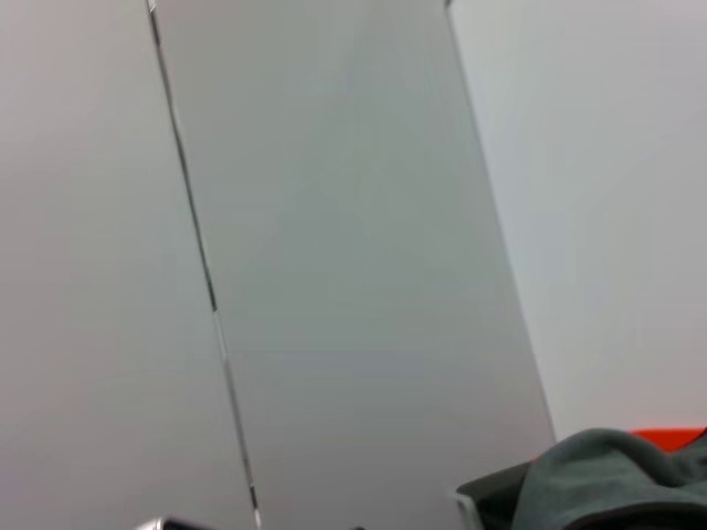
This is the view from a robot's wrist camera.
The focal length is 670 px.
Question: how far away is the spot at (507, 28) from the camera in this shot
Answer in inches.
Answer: Around 34.2 inches

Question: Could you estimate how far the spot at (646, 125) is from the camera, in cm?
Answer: Around 70.6 centimetres

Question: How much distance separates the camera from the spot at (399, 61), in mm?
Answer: Around 904 millimetres

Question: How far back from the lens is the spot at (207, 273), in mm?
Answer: Around 790 millimetres

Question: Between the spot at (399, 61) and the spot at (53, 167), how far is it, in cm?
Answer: Around 45.4 centimetres

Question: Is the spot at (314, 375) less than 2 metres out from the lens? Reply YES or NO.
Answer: YES

